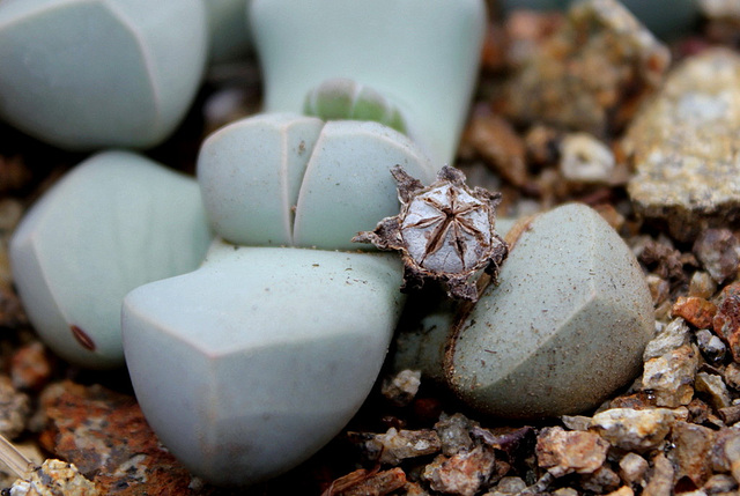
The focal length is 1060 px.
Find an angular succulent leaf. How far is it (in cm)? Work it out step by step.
Position in the image: (259, 353)
Edge pixels: (143, 411), (400, 279)
Size in the image = √((400 − 143)² + (411 − 279)²) = 289 px
True size ≈ 2.3 cm
Depth = focal length × true size / size in the image = 1060 × 2.3 / 289 = 8.4 cm
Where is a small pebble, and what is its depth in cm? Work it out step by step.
Position in the image: (109, 439)
Edge pixels: (42, 395), (193, 494)
Size in the image = √((193 − 42)² + (494 − 395)²) = 181 px
True size ≈ 1.7 cm
Depth = focal length × true size / size in the image = 1060 × 1.7 / 181 = 10.0 cm
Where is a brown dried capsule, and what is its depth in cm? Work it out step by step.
Position in the image: (442, 232)
Edge pixels: (391, 172), (498, 266)
Size in the image = √((498 − 391)² + (266 − 172)²) = 142 px
True size ≈ 1.2 cm
Depth = focal length × true size / size in the image = 1060 × 1.2 / 142 = 9.0 cm
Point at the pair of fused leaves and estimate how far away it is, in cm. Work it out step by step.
Position in the image: (302, 178)
Edge pixels: (202, 187), (431, 169)
Size in the image = √((431 − 202)² + (187 − 169)²) = 230 px
True size ≈ 2.0 cm
Depth = focal length × true size / size in the image = 1060 × 2.0 / 230 = 9.2 cm
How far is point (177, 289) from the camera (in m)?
0.088
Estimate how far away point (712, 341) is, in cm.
9.4
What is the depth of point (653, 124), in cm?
11.7
